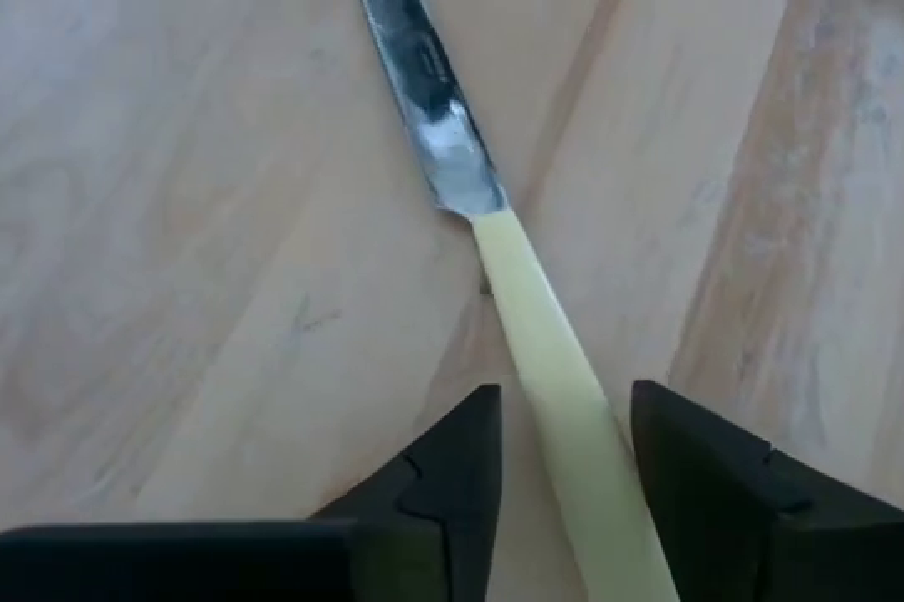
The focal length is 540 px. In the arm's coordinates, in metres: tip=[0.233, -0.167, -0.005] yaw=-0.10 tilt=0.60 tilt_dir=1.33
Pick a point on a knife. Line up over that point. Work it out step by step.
Knife: at (533, 335)
Spot straight below the gripper: (557, 402)
Error right in the picture ≈ -0.004 m
Error up in the picture ≈ 0.015 m
Picture right, in the arm's axes = (cos(yaw), sin(yaw)) = (cos(-0.10), sin(-0.10)) = (0.995, -0.100)
Picture up, in the arm's axes = (-sin(yaw), cos(yaw)) = (0.100, 0.995)
Move = error right * picture right + error up * picture up = -0.004 * (0.995, -0.100) + 0.015 * (0.100, 0.995) = (-0.002, 0.015) m
Goal = tip + move = (0.233, -0.167) + (-0.002, 0.015) = (0.231, -0.152) m
Distance to move = sqrt((-0.002)^2 + 0.015^2) = 0.015 m
Lined up before moving (within 0.02 m)? 0.015 < 0.02, so yes
